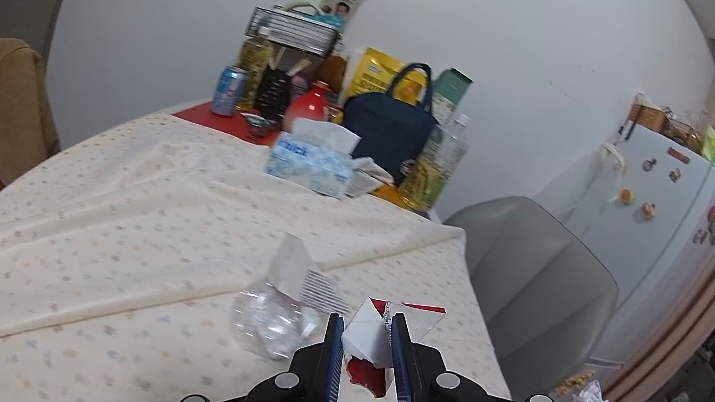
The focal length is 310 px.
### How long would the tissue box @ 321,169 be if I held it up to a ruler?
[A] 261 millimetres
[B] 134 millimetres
B

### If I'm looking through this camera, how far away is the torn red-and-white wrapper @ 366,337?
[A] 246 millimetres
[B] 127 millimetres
B

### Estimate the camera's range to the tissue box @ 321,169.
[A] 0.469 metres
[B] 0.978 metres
A

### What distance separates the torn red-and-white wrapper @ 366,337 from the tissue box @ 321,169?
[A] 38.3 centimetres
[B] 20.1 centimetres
A

